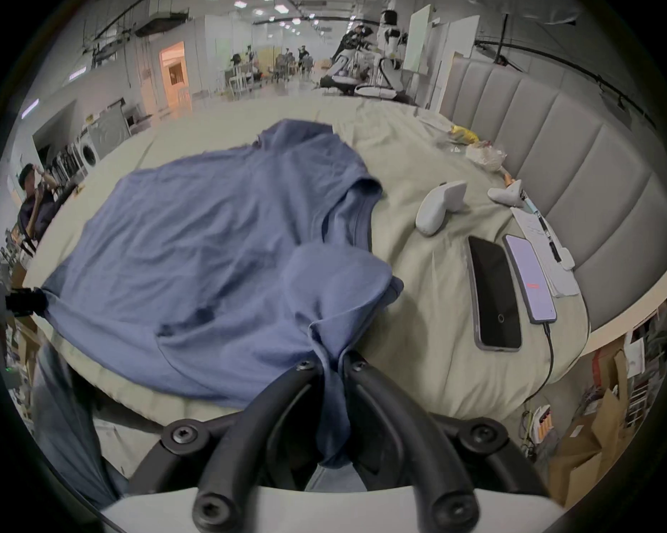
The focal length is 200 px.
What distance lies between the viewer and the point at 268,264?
0.213m

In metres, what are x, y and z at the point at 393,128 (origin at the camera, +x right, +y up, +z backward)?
(0.173, 0.397, -0.480)

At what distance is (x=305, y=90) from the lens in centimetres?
305.1

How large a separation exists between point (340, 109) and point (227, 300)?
0.721m

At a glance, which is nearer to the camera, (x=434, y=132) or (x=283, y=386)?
(x=283, y=386)

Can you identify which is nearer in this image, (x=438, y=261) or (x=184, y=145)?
(x=438, y=261)

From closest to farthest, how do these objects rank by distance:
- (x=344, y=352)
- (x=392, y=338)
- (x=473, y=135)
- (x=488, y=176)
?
1. (x=344, y=352)
2. (x=392, y=338)
3. (x=488, y=176)
4. (x=473, y=135)

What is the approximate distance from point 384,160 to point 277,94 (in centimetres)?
433.3

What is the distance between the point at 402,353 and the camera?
17.5cm

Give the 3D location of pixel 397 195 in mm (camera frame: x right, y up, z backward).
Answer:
(102, 113, -300)

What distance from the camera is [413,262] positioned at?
23.2 cm

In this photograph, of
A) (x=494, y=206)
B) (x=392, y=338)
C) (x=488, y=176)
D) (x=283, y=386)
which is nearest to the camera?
(x=283, y=386)

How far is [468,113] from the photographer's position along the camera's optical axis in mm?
522

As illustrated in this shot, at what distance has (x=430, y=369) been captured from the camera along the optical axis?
16.6cm

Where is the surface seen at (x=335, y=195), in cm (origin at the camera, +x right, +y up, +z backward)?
(0.2, 10.1, -27.6)

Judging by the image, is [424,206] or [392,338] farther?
[424,206]

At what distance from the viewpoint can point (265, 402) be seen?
6.1 cm

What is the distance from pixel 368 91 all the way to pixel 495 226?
2.622 m

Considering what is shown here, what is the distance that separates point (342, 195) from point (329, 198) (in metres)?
0.018

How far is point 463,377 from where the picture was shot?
160mm

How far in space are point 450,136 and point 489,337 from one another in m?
0.649

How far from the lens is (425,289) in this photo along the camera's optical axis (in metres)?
0.213

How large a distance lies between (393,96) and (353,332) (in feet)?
9.193
